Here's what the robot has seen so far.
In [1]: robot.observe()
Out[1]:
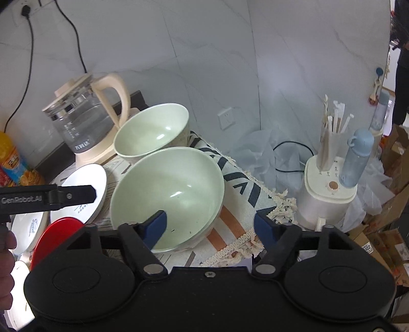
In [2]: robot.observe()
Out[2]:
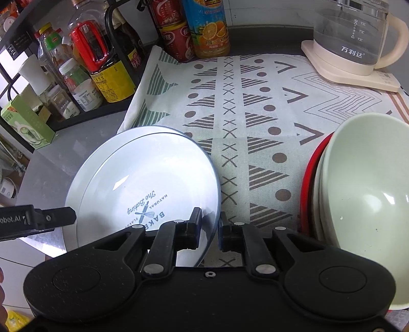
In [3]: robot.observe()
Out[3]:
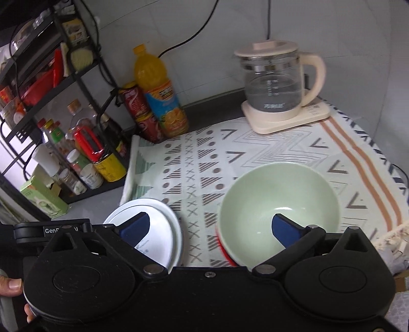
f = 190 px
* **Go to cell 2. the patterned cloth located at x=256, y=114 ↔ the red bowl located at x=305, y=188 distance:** 17 cm.
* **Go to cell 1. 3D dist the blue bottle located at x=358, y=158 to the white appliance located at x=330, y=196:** 15 cm.
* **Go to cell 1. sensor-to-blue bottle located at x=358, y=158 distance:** 39 cm.
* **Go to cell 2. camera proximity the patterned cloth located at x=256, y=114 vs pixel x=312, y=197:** Pixel x=312, y=197.
